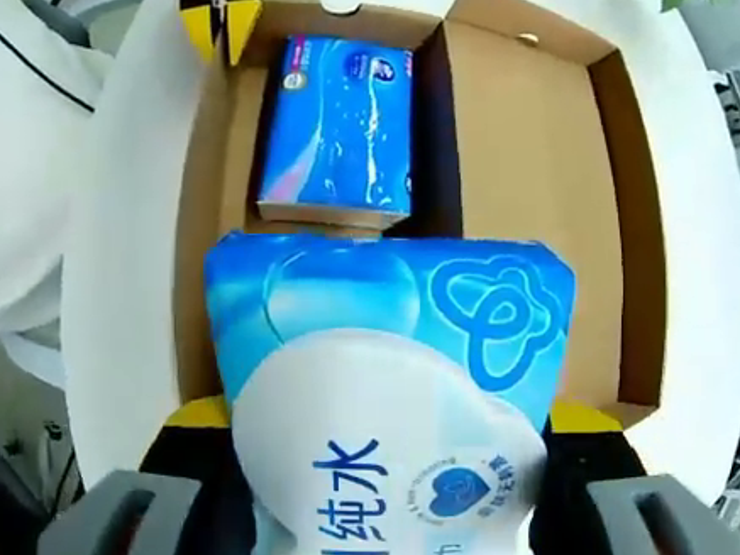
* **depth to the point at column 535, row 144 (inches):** 8
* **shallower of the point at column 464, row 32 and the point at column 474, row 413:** point at column 474, row 413
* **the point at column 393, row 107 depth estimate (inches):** 9
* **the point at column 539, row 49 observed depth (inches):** 9
